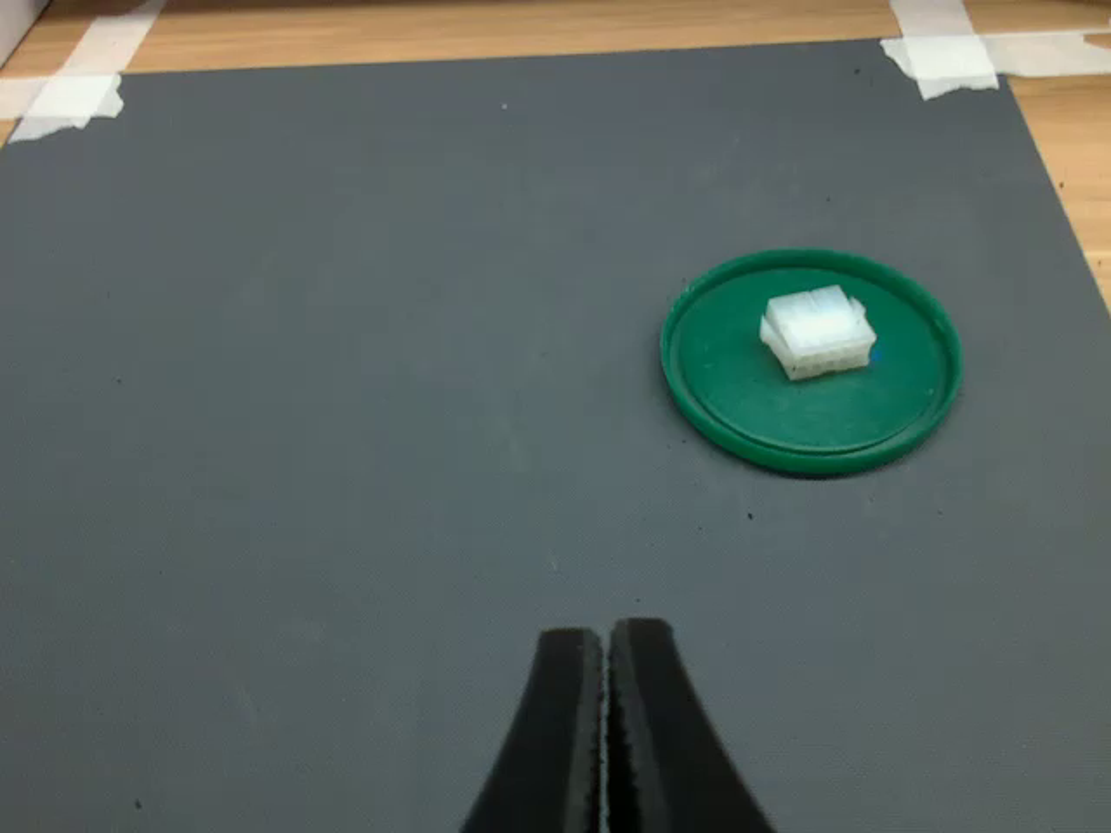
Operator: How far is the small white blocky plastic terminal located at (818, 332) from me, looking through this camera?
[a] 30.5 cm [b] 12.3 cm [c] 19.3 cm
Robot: [a] 30.5 cm
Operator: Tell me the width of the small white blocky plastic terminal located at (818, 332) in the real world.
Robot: 3.0 cm.
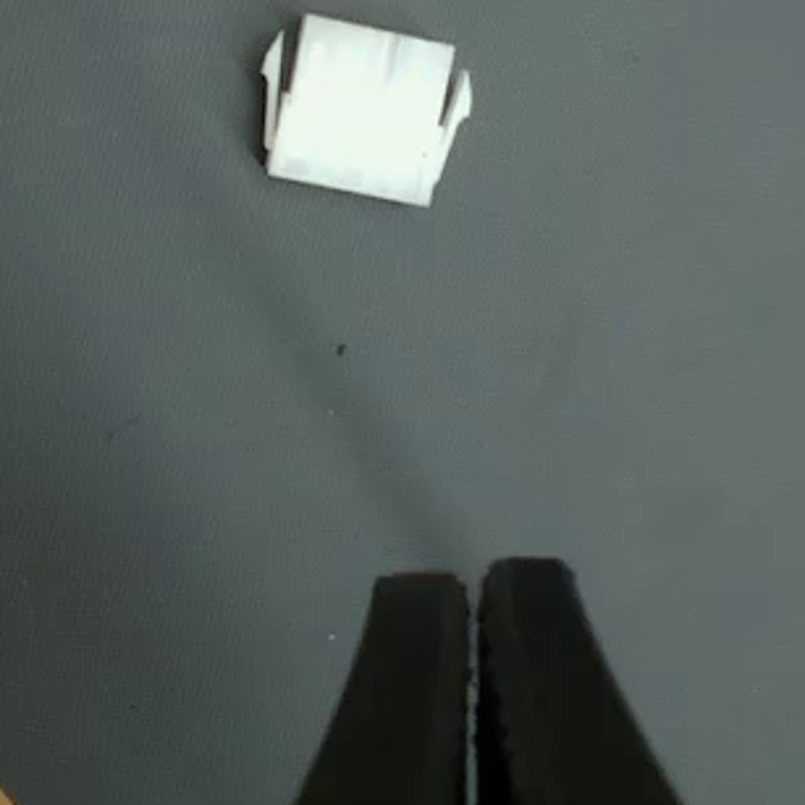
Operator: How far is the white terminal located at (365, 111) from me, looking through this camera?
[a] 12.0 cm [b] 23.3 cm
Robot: [b] 23.3 cm
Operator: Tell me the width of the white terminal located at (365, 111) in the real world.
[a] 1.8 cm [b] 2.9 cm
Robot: [b] 2.9 cm
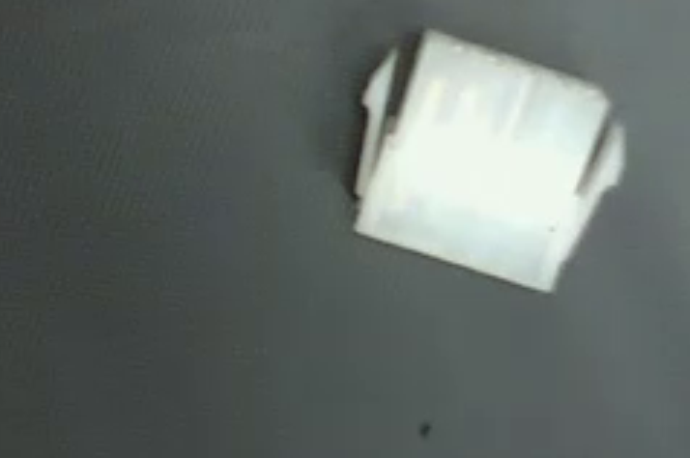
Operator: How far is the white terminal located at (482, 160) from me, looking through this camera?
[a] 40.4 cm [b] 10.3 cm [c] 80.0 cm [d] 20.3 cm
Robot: [d] 20.3 cm
